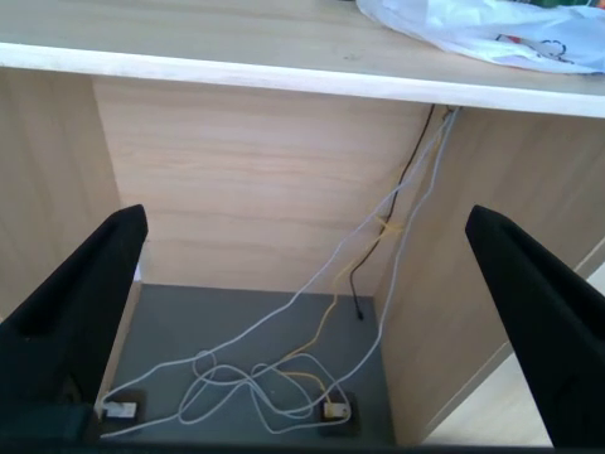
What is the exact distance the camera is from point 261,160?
3.240 feet

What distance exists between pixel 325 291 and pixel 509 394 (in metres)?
0.662

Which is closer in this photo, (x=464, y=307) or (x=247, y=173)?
(x=464, y=307)

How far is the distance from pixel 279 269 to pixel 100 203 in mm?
547

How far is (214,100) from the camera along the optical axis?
2.883 ft

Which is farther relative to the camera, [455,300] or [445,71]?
[455,300]

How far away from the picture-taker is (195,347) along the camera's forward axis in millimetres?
1187

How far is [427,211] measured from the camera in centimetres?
97.5

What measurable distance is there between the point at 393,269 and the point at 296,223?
29.9 cm

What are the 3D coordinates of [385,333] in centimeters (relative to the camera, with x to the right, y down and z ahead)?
(23.7, 30.8, 120.6)

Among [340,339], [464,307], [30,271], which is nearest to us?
[30,271]

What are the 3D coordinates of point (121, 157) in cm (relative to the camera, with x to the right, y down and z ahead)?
(-42.6, -16.4, 96.8)

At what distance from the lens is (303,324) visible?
1268 millimetres

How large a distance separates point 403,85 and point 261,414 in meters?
1.002

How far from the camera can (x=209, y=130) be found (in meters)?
0.926

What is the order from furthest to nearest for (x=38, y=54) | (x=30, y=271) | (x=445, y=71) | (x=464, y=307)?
(x=464, y=307)
(x=30, y=271)
(x=445, y=71)
(x=38, y=54)

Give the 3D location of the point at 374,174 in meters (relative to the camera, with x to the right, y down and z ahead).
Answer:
(0.175, -0.124, 1.022)

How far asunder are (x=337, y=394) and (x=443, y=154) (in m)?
0.685

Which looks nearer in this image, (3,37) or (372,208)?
(3,37)

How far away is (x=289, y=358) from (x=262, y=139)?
627mm

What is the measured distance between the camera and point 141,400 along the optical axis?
1.073m

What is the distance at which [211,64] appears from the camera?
27.9cm

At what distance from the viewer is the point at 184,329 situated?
3.999ft
